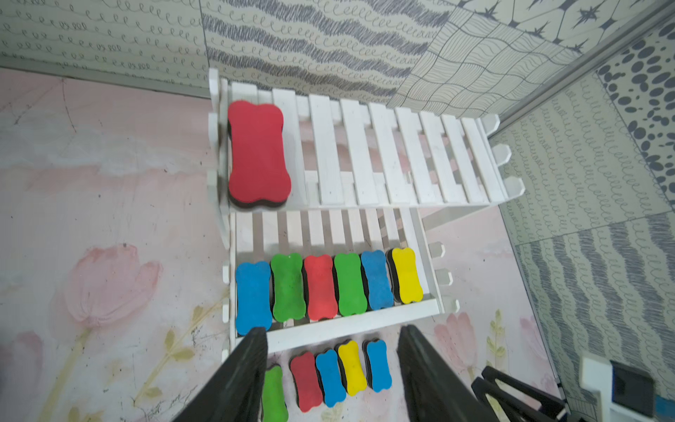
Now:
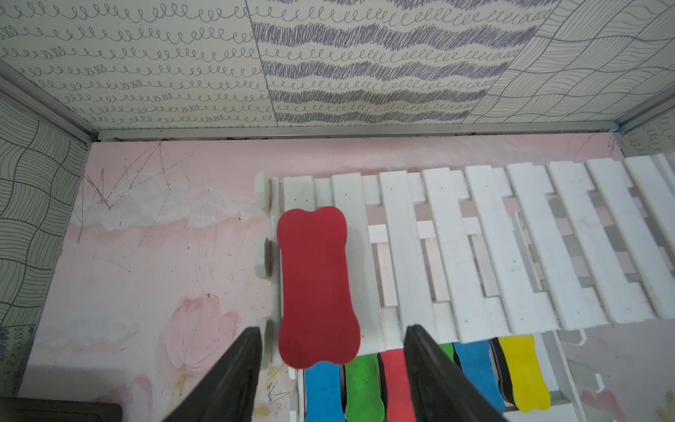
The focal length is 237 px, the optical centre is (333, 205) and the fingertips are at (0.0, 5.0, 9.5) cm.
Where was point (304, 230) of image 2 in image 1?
[249, 116]
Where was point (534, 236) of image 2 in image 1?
[408, 152]
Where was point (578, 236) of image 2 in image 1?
[433, 156]
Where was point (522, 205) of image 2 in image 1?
[403, 135]
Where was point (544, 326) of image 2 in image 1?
[409, 200]
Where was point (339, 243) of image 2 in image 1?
[277, 129]
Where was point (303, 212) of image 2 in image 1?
[249, 104]
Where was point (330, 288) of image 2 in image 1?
[269, 155]
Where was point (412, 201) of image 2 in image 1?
[332, 118]
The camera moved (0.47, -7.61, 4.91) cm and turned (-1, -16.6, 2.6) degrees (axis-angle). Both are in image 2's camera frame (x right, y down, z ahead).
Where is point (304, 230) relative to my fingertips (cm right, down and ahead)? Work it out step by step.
Same point in image 1: (249, 116)
Lens distortion: small, but non-square pixels can throw off triangulation
Estimated depth ~ 12.5 cm
Right of the camera = (x - centre x) * depth / focal length = (304 - 333) * 12.5 / 237 = -1.5 cm
Down from the camera = (y - centre y) * depth / focal length = (230 - 205) * 12.5 / 237 = 1.3 cm
Offset = (right, down, depth) - fingertips = (-1.5, 1.3, 12.5) - (0.0, 5.0, 9.5) = (-1.5, -3.7, 3.0) cm
Is that point where the fingertips would close? no
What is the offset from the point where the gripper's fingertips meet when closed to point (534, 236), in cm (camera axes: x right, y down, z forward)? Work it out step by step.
Same point in image 1: (408, 152)
Lens distortion: small
Without the rotation = (408, 152) rotated by (1, 16.6, -2.6) degrees = (491, 134)
Disparity in y = 134 - 236 = -102 px
Pixels from centre = 134 - 205 = -71 px
Depth = (focal length * move down - pixels from centre * move ahead) / disparity = (237 * (-7.61) - (-71) * 4.91) / (-102) = (-1803.57 - (-348.61)) / (-102) = -1454.96 / (-102) = 14.3 cm
Right of the camera ~ 12.2 cm
Down from the camera ~ 1.7 cm
Offset = (right, down, depth) - fingertips = (12.2, 1.7, 14.3) - (0.0, 5.0, 9.5) = (12.2, -3.3, 4.8) cm
Is that point where the fingertips would close? no
